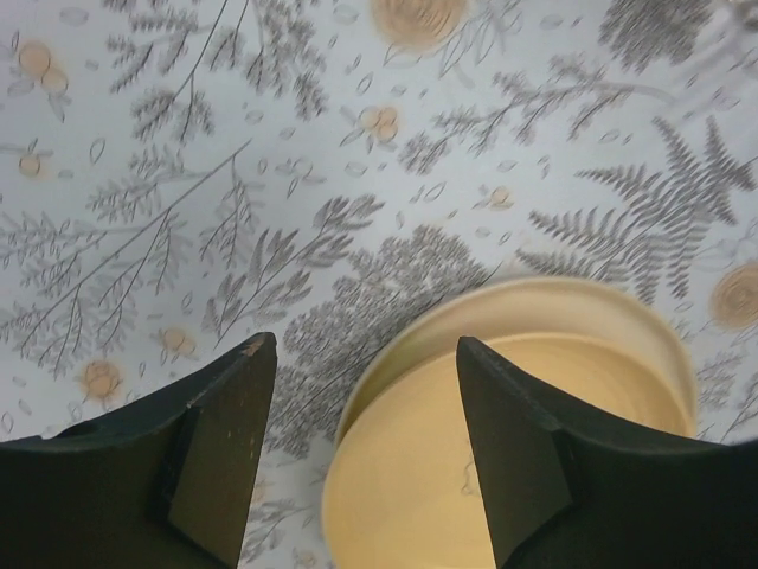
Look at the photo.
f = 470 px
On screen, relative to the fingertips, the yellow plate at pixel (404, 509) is lower.
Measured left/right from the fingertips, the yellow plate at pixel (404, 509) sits 0.021 m to the right.
